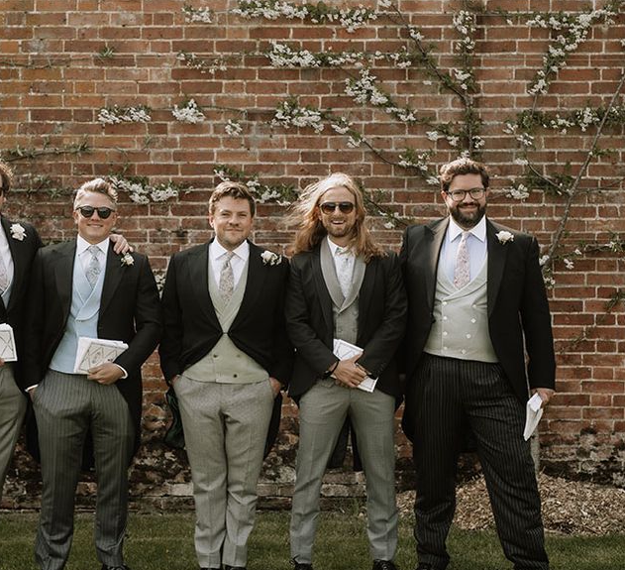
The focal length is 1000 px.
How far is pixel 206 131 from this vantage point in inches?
263

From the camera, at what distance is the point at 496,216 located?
6.63m

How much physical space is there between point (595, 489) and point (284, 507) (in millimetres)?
2062

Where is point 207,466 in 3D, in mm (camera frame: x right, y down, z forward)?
(-527, 911, 5016)

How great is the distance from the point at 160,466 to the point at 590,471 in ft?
9.48

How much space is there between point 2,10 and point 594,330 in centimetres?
449

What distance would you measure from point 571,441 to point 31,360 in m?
3.61

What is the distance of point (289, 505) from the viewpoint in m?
6.72

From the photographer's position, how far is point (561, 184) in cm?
656

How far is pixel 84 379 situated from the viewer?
4.94 metres

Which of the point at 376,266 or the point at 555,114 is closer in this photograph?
the point at 376,266

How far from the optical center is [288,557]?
5.64 meters

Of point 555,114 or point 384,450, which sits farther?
point 555,114

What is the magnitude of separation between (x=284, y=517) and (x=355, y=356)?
2.08 m

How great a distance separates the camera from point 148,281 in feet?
16.8

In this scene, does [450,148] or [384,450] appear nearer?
[384,450]

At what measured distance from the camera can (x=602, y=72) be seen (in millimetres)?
6565

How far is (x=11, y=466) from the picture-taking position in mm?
6771

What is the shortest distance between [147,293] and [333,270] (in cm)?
96

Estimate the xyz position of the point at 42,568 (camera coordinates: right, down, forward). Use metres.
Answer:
(-1.35, 1.41, 4.99)

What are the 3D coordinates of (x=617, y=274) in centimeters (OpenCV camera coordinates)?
(202, -7, 658)
